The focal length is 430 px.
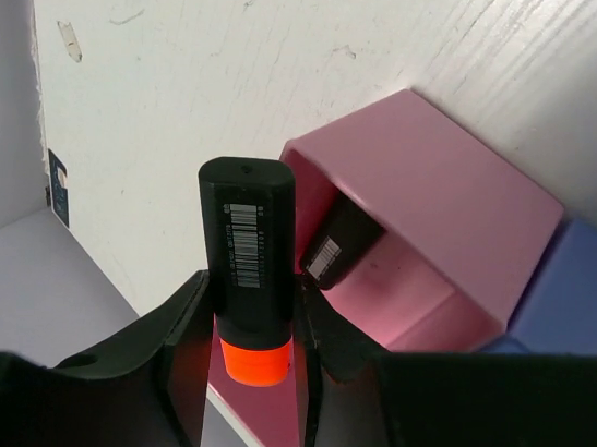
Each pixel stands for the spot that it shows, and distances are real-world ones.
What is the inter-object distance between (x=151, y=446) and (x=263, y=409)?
17.6 centimetres

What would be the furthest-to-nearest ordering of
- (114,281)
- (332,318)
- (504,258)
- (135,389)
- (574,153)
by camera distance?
(114,281), (574,153), (504,258), (332,318), (135,389)

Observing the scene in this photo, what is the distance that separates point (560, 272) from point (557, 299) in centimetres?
1.2

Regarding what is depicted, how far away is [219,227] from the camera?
0.119 m

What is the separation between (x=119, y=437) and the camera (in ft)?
0.185

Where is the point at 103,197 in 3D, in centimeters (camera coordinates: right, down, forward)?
(-18.7, -2.4, 39.9)

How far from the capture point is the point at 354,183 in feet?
0.388

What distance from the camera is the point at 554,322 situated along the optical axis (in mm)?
112

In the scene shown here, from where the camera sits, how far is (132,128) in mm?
309

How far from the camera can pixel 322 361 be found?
74mm

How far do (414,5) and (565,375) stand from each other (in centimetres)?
15.2

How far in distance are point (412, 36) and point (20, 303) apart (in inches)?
19.95

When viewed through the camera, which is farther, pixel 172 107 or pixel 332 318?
pixel 172 107

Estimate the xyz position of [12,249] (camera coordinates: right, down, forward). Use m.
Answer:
(-0.356, 0.032, 0.506)

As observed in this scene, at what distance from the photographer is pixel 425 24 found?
15.6 cm

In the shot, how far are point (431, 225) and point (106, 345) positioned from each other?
0.086 meters

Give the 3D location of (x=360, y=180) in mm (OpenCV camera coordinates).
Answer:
(17, -12, 120)

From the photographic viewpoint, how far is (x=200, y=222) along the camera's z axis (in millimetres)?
307

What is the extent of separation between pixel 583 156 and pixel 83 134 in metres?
0.364

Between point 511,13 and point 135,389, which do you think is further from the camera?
point 511,13

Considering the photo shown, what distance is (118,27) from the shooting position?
26.8cm

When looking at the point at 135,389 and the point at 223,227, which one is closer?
the point at 135,389

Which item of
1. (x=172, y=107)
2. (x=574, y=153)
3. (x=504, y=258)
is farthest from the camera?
(x=172, y=107)
